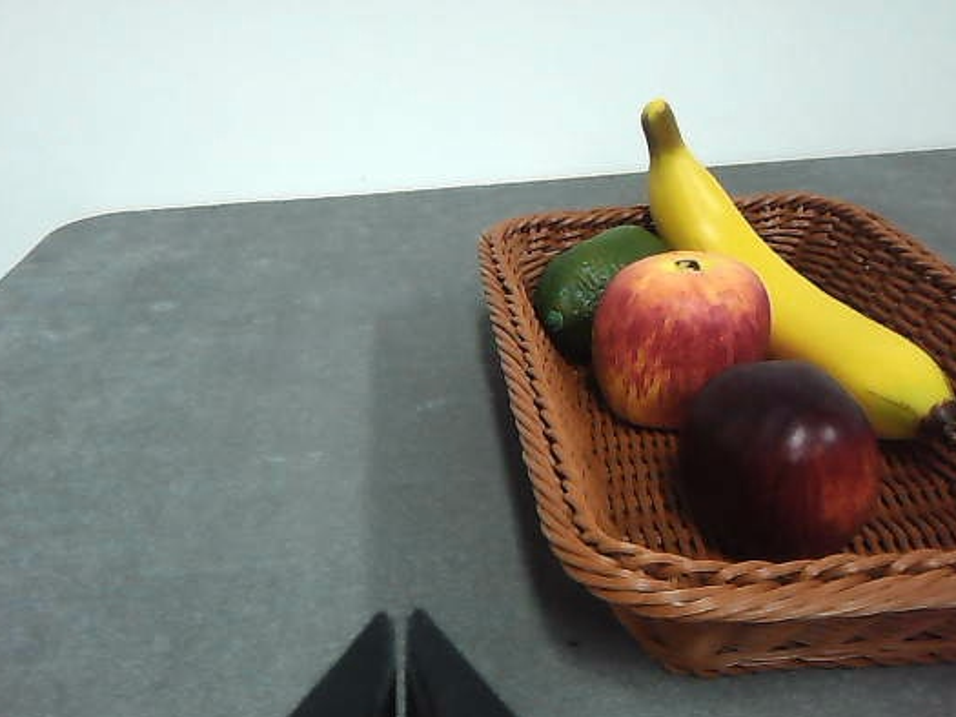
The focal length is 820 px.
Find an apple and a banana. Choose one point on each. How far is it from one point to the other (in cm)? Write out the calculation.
Apple: pixel (681, 317), depth ~ 31.4 cm
Banana: pixel (894, 381), depth ~ 30.6 cm
Difference in the image plane ~ 8.0 cm
Depth difference = 31.4 - 30.6 = 0.8 cm
Straight-line distance = sqrt(difference in the image plane**2 + depth difference**2) = sqrt(8.0**2 + 0.8**2) = 8.0 cm
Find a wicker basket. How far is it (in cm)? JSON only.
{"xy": [887, 601], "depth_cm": 20.2}
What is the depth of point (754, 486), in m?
0.265
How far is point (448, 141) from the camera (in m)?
0.689
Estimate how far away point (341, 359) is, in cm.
45.3
